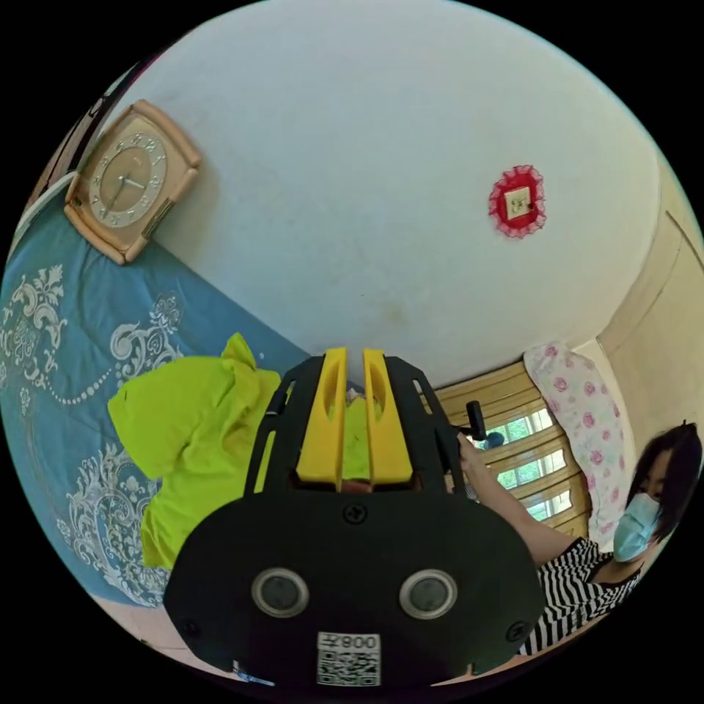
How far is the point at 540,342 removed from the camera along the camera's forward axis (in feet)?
4.505

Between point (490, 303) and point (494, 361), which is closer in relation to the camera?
point (490, 303)

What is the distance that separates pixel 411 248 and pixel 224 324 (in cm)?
71.3

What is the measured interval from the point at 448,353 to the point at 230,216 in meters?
1.369

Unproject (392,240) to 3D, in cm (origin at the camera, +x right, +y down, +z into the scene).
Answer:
(12.4, -39.3, 61.2)

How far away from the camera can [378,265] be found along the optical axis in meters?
0.696

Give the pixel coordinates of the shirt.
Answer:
(191, 433)

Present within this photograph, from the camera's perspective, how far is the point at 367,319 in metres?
0.937

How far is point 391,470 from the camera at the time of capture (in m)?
0.063

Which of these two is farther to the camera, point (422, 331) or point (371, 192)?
point (422, 331)

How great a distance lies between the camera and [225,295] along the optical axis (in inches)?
26.93

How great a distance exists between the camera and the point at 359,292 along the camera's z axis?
0.800 m

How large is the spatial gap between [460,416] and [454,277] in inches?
51.41

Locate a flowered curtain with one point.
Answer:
(587, 425)

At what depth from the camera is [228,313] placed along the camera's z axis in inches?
26.52

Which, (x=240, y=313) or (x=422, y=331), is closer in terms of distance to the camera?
(x=240, y=313)

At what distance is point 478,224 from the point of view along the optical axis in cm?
55.6

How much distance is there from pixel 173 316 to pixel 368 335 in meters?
0.845

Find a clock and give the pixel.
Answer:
[130, 180]

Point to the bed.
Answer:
(51, 381)

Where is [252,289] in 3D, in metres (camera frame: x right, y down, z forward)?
(-0.390, -0.265, 0.700)
